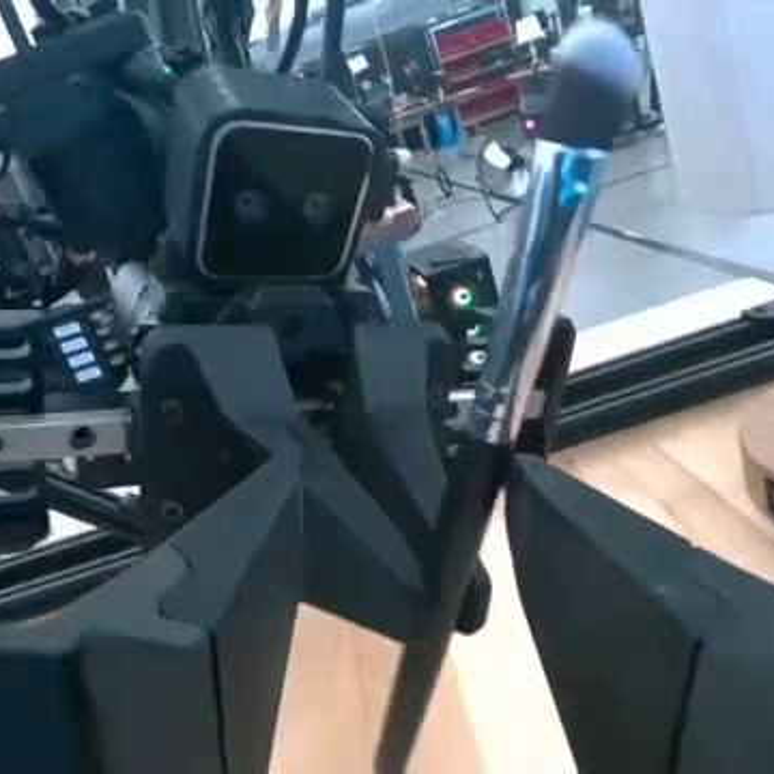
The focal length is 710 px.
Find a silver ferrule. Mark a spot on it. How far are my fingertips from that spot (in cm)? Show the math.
Where the fingertips would meet: pixel (401, 508), depth ~ 10.9 cm
Silver ferrule: pixel (564, 170), depth ~ 8.5 cm
Forward = object depth - fingertip depth = 8.5 - 10.9 = -2.4 cm
Right of the fingertips ~ 1.7 cm
Down from the fingertips ~ -4.5 cm
Total distance = sqrt(forward**2 + right**2 + down**2) = sqrt((-2.4)**2 + 1.7**2 + (-4.5)**2) = 5.4 cm
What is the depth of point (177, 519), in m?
0.16
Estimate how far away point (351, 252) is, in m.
0.20
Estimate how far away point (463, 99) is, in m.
4.33
